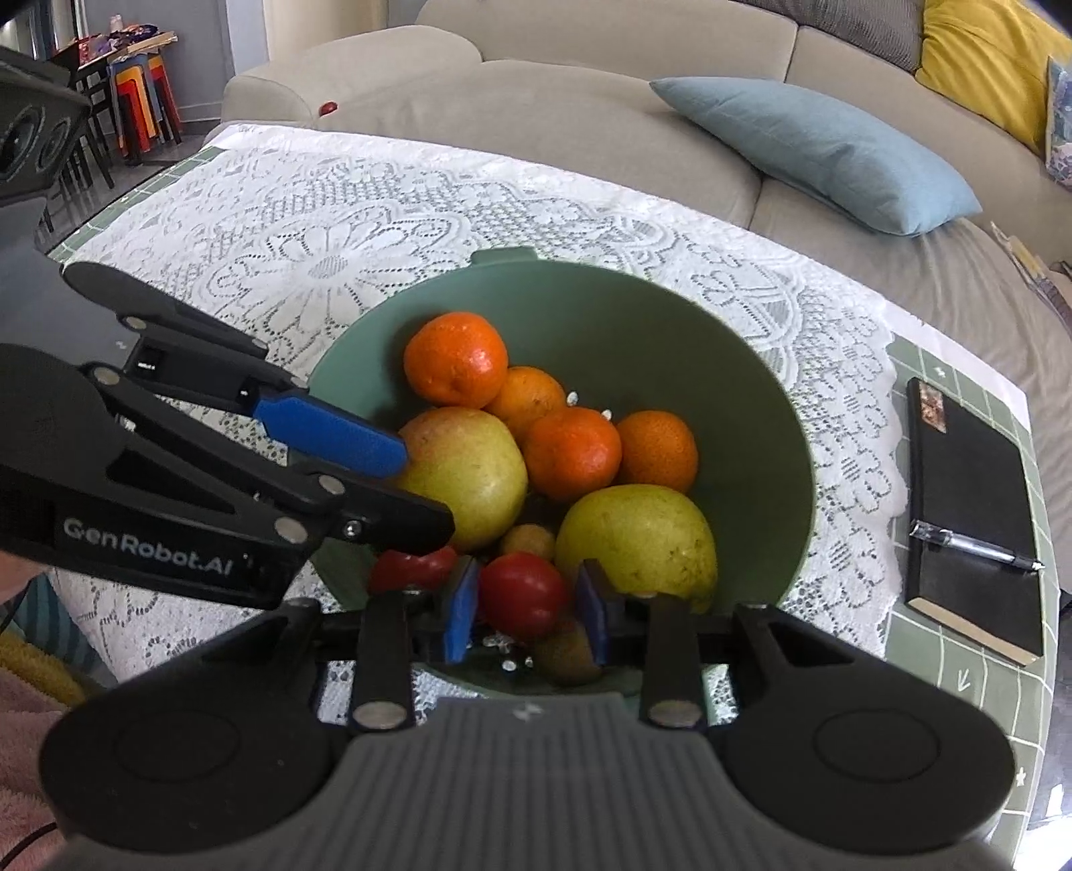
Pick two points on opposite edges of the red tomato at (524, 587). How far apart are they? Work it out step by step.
Physical span ≈ 2.4 cm
Endpoints: (500, 631), (541, 558)
Span in pixels = √((541 − 500)² + (631 − 558)²) = 84 px
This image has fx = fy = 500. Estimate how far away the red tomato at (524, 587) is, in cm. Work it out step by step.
Depth = focal length × physical span / span in pixels = 500 × 2.4 / 84 = 14.3 cm
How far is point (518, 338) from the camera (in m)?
0.25
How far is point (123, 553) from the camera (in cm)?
6.7
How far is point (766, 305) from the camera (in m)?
0.37
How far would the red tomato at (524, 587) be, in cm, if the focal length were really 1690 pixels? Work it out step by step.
Depth = focal length × physical span / span in pixels = 1690 × 2.4 / 84 = 48.3 cm
